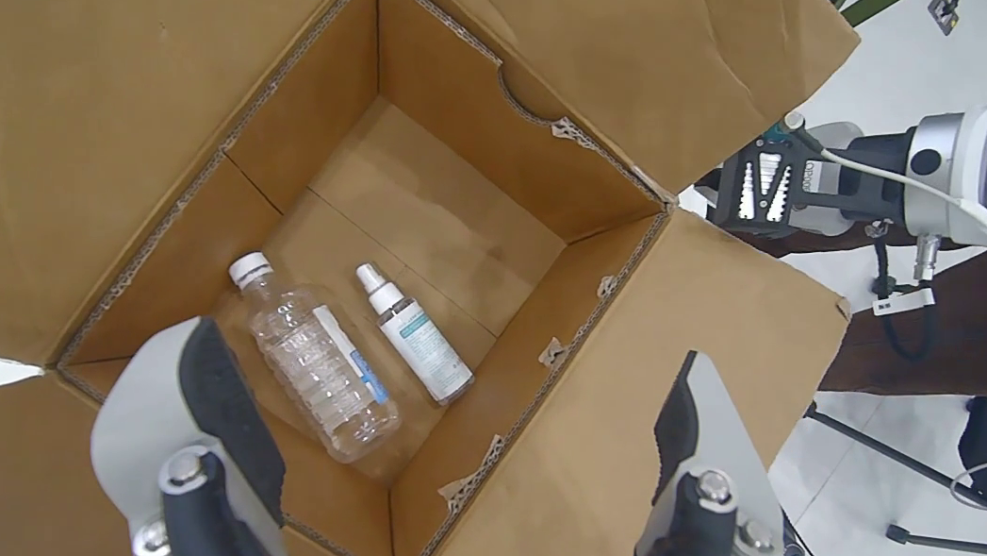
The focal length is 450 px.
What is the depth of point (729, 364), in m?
0.258
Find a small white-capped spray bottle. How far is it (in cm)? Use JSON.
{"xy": [417, 342], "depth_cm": 38.6}
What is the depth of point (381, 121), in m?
0.406
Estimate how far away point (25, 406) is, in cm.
19.9
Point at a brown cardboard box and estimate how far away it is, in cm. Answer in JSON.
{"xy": [456, 112], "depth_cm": 35.3}
